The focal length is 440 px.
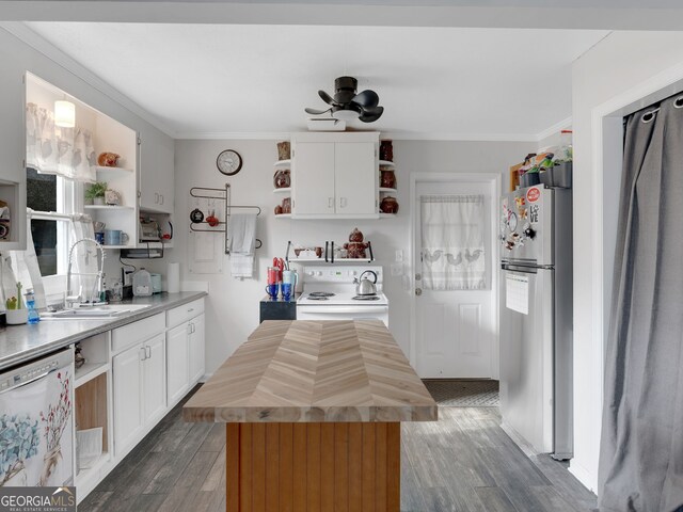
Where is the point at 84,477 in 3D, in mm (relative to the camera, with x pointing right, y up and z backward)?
(-1325, -1144, -2277)

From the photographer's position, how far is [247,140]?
4.25 metres

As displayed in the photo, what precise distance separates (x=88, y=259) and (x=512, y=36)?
10.00 ft

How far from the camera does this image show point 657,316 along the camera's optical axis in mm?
1941

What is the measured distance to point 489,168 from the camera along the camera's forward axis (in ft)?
14.2

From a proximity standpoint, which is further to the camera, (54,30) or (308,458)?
(54,30)

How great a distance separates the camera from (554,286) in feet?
8.86

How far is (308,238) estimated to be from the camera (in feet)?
14.0

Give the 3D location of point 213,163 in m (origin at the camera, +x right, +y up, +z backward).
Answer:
(-1.23, 0.89, -4.26)

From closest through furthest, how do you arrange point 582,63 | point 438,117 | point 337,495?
point 337,495 → point 582,63 → point 438,117

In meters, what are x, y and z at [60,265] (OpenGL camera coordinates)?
(-1.98, -0.06, -3.11)

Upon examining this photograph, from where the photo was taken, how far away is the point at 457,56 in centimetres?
255

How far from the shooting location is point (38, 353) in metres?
1.86

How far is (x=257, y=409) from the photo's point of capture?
114 cm

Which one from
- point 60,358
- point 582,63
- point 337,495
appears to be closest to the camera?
point 337,495

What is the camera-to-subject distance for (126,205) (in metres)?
3.34

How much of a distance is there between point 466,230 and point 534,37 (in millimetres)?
2236

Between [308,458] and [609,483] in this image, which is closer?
[308,458]

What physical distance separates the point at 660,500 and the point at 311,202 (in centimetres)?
302

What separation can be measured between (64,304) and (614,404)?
3256 millimetres

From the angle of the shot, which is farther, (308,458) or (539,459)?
(539,459)

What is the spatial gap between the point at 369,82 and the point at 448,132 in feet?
5.03

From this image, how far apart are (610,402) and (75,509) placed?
2.59m
